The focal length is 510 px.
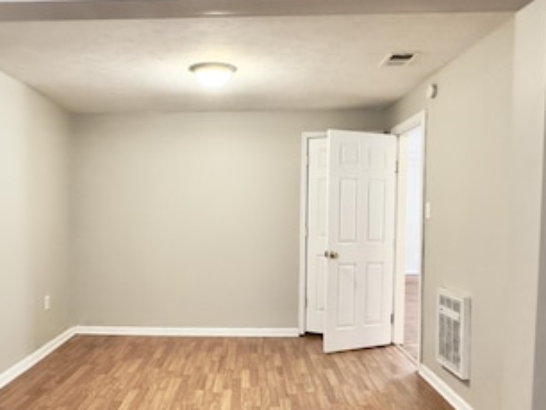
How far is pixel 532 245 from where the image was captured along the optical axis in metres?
2.33

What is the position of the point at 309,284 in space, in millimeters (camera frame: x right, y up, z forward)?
(361, -847, 5359)

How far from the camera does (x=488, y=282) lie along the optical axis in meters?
3.17

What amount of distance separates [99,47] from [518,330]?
9.20 feet

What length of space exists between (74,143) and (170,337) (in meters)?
2.29

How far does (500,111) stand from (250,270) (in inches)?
118

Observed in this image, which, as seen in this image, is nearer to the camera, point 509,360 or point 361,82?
point 509,360

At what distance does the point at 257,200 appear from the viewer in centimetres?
537

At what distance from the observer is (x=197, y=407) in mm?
3342

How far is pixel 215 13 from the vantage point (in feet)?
7.79

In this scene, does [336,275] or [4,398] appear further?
[336,275]

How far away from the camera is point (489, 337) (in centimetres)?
311

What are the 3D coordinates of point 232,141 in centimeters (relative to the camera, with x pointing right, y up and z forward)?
(-44, 65, 535)

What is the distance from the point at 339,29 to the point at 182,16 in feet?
3.25

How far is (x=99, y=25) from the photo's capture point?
9.19ft

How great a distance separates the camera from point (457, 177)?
3.68 meters

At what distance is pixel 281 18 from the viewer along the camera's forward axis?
9.19 ft

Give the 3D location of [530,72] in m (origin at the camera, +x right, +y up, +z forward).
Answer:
(1.11, 0.57, 2.39)

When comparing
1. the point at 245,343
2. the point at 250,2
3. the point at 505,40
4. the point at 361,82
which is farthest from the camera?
the point at 245,343

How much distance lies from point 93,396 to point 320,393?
1648 millimetres

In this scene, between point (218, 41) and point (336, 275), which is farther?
point (336, 275)

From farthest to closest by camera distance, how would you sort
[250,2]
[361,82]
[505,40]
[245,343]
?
[245,343], [361,82], [505,40], [250,2]

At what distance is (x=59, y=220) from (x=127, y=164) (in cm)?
91
